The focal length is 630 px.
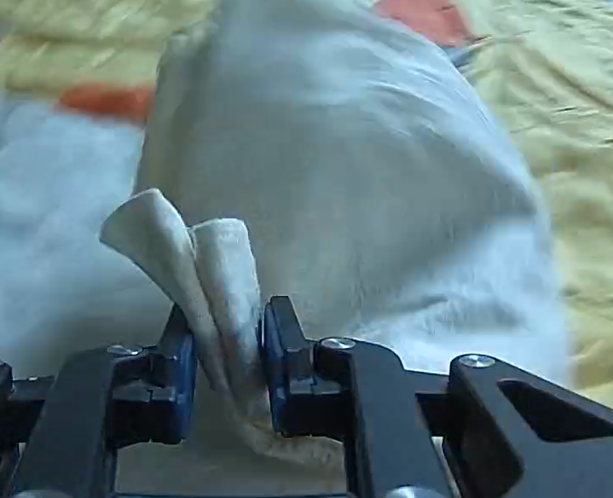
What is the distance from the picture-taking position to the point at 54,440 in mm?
67

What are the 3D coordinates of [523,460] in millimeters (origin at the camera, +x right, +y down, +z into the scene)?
(25, 25, 68)

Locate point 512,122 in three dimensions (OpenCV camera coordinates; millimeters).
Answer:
(113, -65, 328)

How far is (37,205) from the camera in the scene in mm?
228

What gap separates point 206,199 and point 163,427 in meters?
0.076

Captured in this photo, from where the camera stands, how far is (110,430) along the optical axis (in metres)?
0.075

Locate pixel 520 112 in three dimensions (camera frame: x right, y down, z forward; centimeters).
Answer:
(12.1, -7.3, 33.9)

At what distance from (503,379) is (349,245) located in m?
0.069

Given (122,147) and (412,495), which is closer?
(412,495)

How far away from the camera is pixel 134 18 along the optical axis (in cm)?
42.1

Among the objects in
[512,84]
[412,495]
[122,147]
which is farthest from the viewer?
[512,84]

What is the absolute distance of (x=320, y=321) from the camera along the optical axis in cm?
14.8

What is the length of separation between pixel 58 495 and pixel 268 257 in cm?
9.4

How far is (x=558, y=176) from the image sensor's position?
28.2 cm

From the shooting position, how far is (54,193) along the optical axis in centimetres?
23.4

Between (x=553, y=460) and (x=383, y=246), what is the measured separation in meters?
0.088

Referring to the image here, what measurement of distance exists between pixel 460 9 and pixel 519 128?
0.695 feet

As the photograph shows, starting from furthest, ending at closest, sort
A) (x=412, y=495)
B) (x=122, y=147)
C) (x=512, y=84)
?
(x=512, y=84)
(x=122, y=147)
(x=412, y=495)

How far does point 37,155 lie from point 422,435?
231mm

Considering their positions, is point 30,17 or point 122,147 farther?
point 30,17

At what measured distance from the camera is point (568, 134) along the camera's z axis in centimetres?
31.7

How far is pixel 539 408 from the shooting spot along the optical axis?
0.273ft

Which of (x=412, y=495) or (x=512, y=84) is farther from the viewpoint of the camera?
(x=512, y=84)
